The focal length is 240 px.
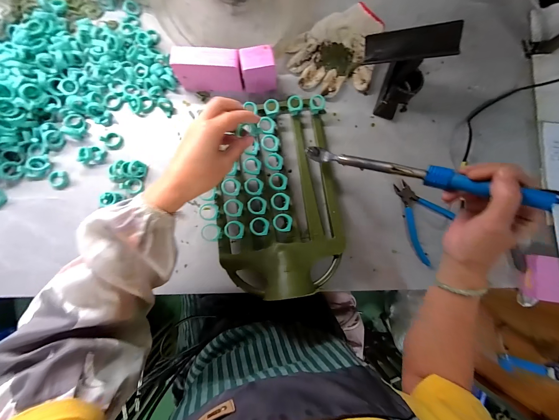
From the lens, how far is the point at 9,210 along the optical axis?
16.03 inches

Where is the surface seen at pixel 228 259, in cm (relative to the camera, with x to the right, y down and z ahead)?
(-7.8, 7.6, 36.8)

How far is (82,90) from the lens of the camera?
0.422 metres

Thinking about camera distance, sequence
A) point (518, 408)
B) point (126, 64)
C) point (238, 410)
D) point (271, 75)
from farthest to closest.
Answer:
point (518, 408) > point (126, 64) > point (271, 75) > point (238, 410)

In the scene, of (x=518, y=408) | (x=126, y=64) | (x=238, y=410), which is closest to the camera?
(x=238, y=410)

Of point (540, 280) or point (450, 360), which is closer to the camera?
point (450, 360)

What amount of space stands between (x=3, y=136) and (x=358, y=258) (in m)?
0.623

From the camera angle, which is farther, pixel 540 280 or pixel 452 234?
pixel 540 280

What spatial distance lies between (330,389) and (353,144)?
36.9 centimetres

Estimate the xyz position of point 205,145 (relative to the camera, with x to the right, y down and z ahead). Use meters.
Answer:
(-0.083, -0.072, 0.272)

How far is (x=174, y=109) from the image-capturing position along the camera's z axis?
439 mm

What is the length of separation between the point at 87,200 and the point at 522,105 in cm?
85.0

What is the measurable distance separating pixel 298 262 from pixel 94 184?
0.383 metres

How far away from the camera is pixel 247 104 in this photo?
0.414 meters

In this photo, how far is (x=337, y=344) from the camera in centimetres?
36.2

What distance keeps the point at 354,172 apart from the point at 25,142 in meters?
0.571

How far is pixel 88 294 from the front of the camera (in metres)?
0.250

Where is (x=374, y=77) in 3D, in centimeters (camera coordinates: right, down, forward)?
(18.4, -25.6, 46.5)

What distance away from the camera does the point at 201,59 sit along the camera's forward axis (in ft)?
1.266

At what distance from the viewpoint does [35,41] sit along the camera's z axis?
1.360 ft

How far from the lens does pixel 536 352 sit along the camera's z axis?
1.912 feet

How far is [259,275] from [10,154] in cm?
46.6

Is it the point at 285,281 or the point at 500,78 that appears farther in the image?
the point at 500,78
